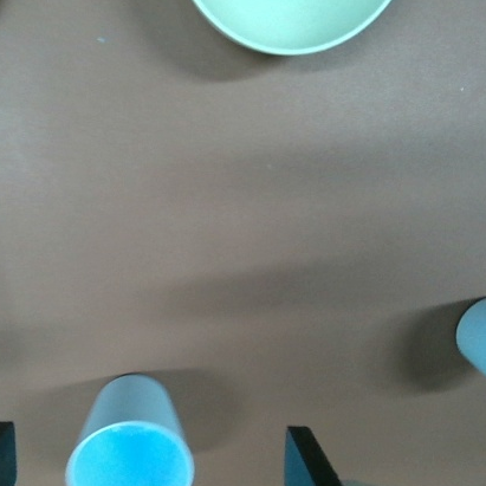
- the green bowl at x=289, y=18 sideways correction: Right: 8 centimeters
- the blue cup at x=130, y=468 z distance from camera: 33 centimeters
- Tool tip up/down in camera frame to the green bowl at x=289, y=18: Up
